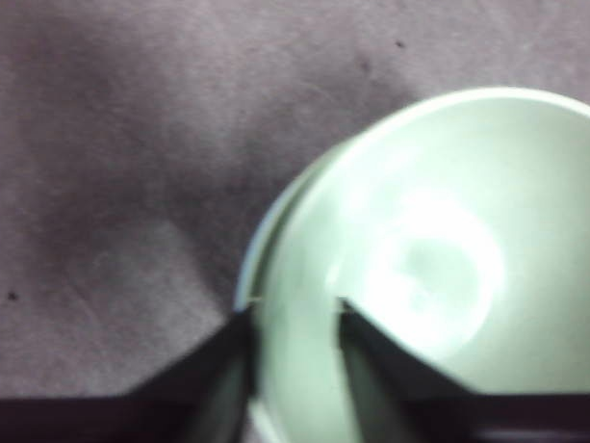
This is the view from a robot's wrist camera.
1. I'm trying to figure out if the surface at x=396, y=226 or the surface at x=355, y=360 is closer to the camera. Which?
surface at x=355, y=360
2. Give the depth of the surface at x=358, y=185 relative to the camera. Measure in mm. Just the number.
167
3. Estimate the real-world distance between the surface at x=498, y=333 and the surface at x=396, y=226. Measure in mm. Just the number.
65
4. Which sits in front relative to the camera, the surface at x=167, y=395 or the surface at x=429, y=158?
surface at x=167, y=395
5. The surface at x=275, y=278: less than 57 millimeters from camera? True or false?
false
6. Check: the surface at x=498, y=333 nearer than 90 millimeters to camera? True or false?
false
7. What's the 3D distance the surface at x=275, y=278 to the surface at x=355, y=360? Measure in mm. Just the number.
39
8. How far from the surface at x=358, y=185 is the surface at x=167, y=395? Measure in mm. Just the number.
110
